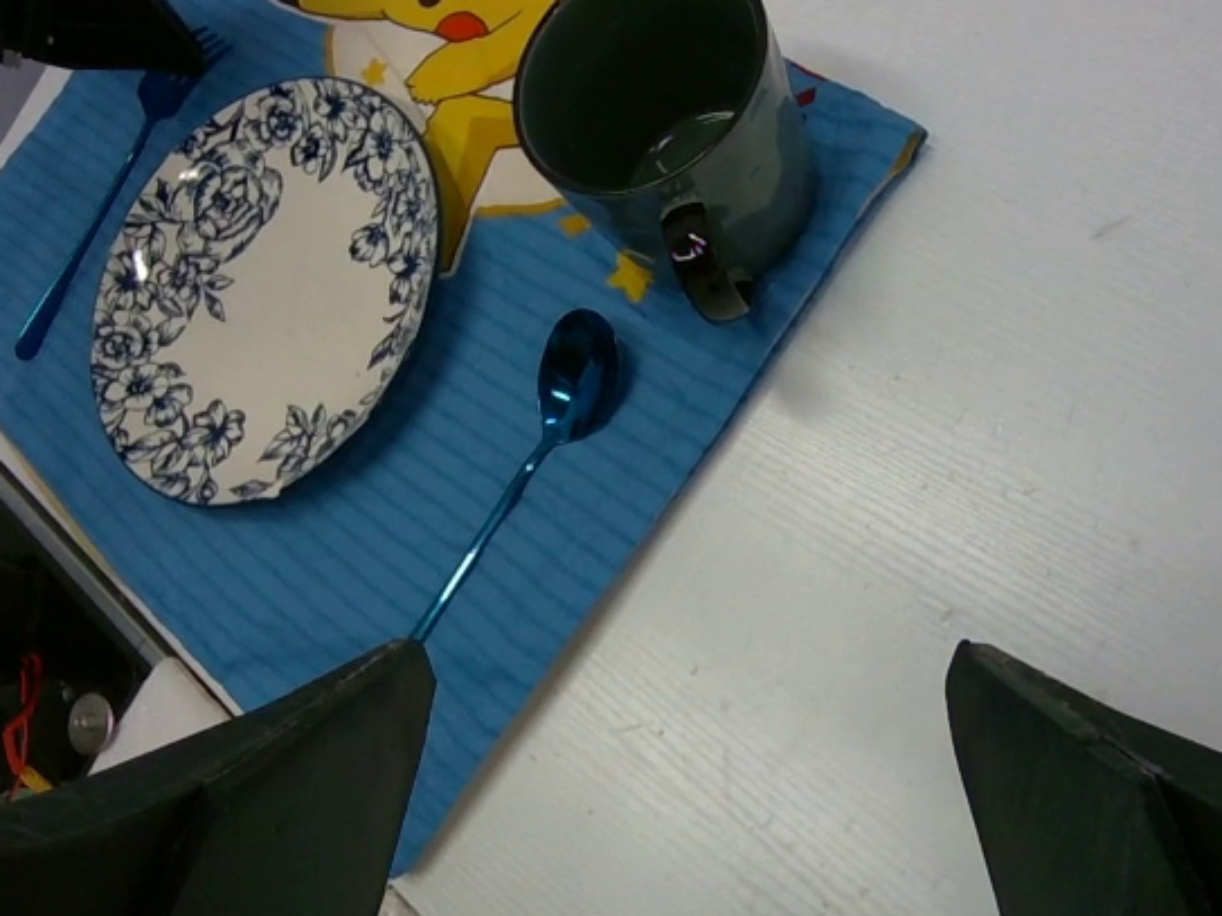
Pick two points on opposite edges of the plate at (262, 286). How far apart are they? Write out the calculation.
True size ~ 21.5 cm
Edge pixels: (156, 491), (371, 88)
Size in pixels = sqrt((371 - 156)**2 + (491 - 88)**2) = 457 px
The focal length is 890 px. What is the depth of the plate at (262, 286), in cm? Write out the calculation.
Depth = focal length * true size / size in pixels = 890 * 21.5 / 457 = 41.9 cm
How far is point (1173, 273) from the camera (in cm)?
29.5
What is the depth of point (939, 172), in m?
0.330
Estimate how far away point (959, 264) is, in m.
0.321
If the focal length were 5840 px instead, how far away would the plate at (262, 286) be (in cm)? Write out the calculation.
Depth = focal length * true size / size in pixels = 5840 * 21.5 / 457 = 274.7 cm
